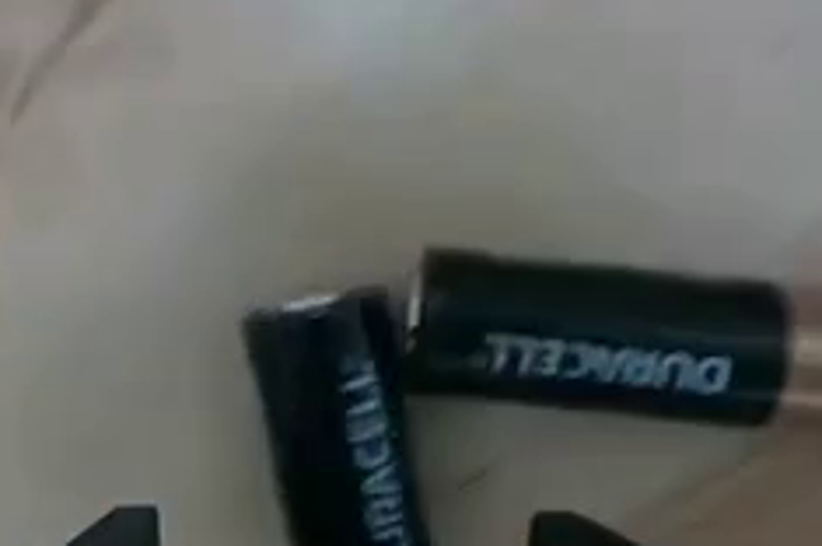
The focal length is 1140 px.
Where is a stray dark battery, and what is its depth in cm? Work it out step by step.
Position in the image: (323, 337)
Opposite edges: (281, 487), (408, 459)
Size in pixels = sqrt((408 - 281)**2 + (487 - 459)**2) = 130 px
Physical size ~ 1.2 cm
Depth = focal length * physical size / size in pixels = 1140 * 1.2 / 130 = 10.5 cm
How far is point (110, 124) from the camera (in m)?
0.112
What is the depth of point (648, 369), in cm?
10.3
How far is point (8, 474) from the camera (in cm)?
11.9
